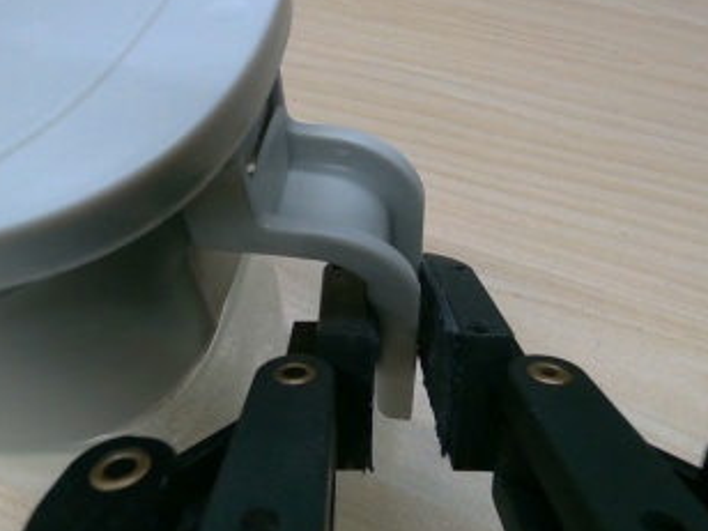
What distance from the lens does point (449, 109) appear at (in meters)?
0.23

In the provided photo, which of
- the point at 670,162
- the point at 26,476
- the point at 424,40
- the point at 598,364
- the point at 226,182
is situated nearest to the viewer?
the point at 226,182

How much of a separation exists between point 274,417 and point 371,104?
19.3 cm

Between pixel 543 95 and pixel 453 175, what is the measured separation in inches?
2.86

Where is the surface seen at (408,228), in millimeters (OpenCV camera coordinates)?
(10, -7, 95)

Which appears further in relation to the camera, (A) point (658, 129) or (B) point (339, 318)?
(A) point (658, 129)

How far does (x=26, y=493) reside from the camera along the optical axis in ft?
0.44

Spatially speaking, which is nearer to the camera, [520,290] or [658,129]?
[520,290]

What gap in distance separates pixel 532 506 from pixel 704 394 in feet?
0.39

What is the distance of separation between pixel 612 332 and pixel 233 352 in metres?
0.12

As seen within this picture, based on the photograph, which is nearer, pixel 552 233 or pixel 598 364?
pixel 598 364

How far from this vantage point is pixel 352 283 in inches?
3.69

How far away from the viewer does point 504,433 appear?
0.239 feet

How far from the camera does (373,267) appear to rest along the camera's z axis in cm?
8.2

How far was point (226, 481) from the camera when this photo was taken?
0.05 metres

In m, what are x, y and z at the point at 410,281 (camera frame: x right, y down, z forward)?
(0.010, 0.003, 0.086)

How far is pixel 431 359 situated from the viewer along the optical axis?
0.09m

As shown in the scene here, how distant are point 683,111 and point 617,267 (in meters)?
0.11

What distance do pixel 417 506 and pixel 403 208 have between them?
0.280 ft

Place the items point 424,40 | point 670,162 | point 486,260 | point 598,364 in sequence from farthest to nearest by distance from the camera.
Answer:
point 424,40
point 670,162
point 486,260
point 598,364

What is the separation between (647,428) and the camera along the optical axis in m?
0.14

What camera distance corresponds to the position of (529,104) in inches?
9.10

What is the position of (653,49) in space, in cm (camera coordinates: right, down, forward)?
(15.6, -11.3, 25.9)
